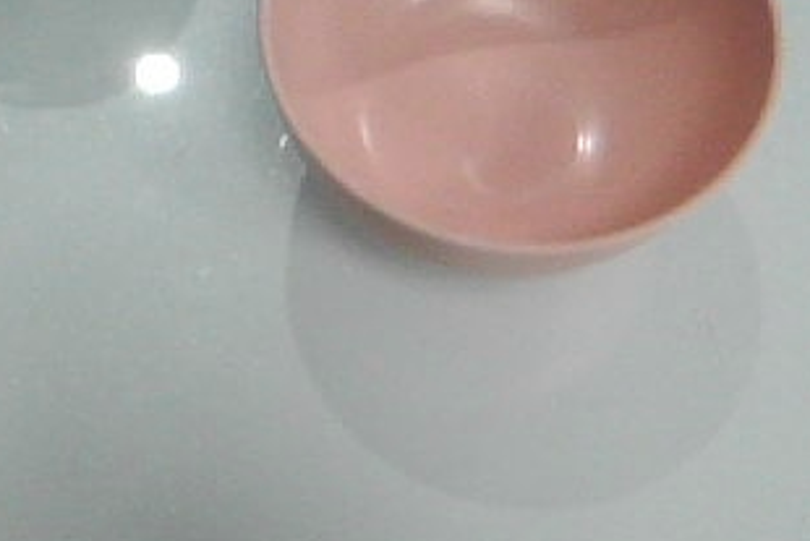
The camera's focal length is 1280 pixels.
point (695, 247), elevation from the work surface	0 inches
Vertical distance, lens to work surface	13 inches
